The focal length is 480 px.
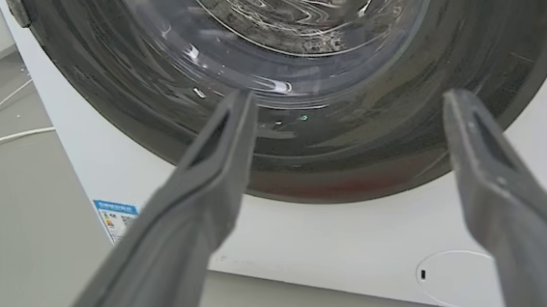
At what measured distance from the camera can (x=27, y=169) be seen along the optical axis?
109.4cm

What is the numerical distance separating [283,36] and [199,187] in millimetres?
408

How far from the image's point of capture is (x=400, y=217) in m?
0.541

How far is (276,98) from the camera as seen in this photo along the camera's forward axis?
479mm

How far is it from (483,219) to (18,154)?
121.3 cm

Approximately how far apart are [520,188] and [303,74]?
0.403 m

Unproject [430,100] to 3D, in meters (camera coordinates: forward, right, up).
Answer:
(0.394, 0.133, 0.044)

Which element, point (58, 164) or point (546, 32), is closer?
point (546, 32)

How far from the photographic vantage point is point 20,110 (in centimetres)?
131.1

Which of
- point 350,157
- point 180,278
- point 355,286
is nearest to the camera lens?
point 180,278

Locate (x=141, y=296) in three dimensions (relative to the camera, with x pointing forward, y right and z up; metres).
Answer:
(0.079, -0.020, -0.021)

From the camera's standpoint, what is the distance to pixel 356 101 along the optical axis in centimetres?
43.6

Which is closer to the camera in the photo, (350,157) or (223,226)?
(223,226)

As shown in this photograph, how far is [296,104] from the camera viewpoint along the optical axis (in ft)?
1.542

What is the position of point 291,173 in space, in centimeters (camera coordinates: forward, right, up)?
(49.5, 1.8, -1.9)

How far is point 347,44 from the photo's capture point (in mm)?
448

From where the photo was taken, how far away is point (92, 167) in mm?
672

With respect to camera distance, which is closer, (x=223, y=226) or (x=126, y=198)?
(x=223, y=226)

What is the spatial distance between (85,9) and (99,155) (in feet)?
0.748

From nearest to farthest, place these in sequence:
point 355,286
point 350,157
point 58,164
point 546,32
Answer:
1. point 546,32
2. point 350,157
3. point 355,286
4. point 58,164

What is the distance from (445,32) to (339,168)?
0.567 feet

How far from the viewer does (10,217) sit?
98.1 cm

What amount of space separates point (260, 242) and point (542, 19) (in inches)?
18.10
